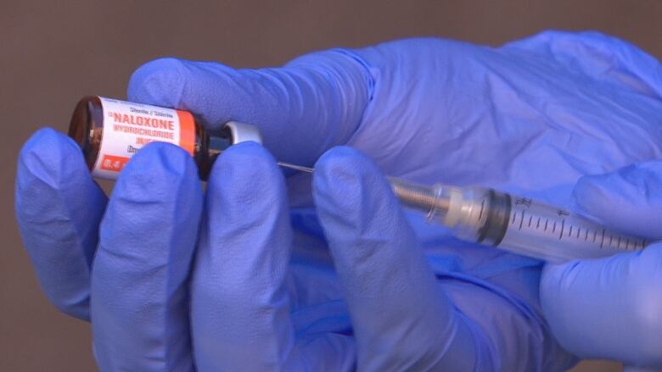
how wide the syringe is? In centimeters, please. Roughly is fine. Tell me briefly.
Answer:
Maybe 1 centimeter.
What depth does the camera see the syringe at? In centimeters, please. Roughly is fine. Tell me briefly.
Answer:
I'd estimate 28 centimeters.
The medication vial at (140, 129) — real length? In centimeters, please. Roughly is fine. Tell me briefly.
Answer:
About 3 centimeters.
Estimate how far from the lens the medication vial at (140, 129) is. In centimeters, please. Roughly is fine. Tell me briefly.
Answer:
Estimated at 24 centimeters.
